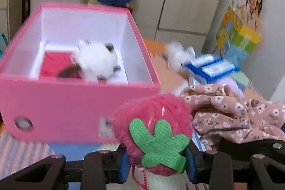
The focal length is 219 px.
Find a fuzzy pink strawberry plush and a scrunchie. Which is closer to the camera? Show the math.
Fuzzy pink strawberry plush: at (153, 125), depth ≈ 12.6 cm
Scrunchie: at (235, 116), depth ≈ 15.2 cm
Compare the depths: 12.6 < 15.2
Answer: fuzzy pink strawberry plush
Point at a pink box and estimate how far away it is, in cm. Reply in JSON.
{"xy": [60, 101], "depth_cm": 23.5}
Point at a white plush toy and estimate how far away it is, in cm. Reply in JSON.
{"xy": [98, 63], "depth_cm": 37.3}
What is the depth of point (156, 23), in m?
1.203
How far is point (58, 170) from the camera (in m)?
0.081
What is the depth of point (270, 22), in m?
0.851
